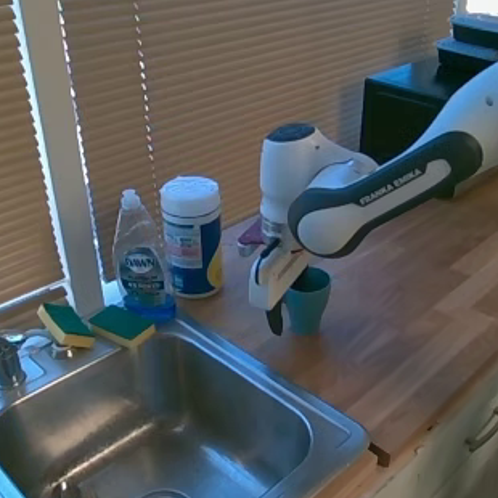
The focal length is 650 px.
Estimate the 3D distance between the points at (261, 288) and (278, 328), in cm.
12.5
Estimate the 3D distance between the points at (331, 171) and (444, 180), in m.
0.168
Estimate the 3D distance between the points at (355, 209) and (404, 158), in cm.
8.5
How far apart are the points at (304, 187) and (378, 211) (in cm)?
15.0
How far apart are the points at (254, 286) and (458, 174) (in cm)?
34.6
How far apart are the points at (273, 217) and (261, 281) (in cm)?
9.6
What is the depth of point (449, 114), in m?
0.748
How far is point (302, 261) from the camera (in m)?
1.041
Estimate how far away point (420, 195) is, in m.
0.763
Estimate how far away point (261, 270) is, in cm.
94.0
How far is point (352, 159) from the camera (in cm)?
88.5
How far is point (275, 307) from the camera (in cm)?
101.8
